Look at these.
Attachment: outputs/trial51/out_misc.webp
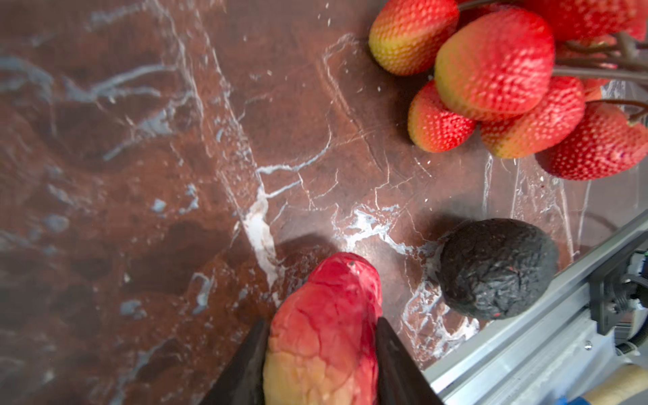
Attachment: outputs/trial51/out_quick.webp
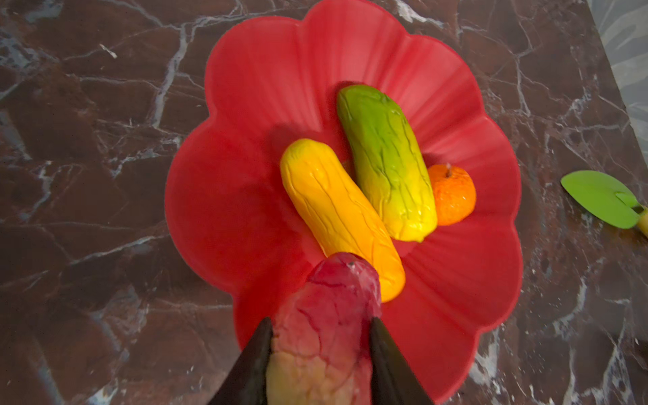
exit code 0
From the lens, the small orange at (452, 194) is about 6.9 in away.
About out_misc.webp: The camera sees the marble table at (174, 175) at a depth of 3.7 in.
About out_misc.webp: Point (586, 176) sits 4.7 in from the camera.
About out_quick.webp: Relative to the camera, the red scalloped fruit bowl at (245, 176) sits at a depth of 5.8 in.
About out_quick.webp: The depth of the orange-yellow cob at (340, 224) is 5.8 in.
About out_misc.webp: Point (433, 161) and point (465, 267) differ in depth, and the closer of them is point (465, 267).
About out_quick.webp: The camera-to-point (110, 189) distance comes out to 5.7 in.
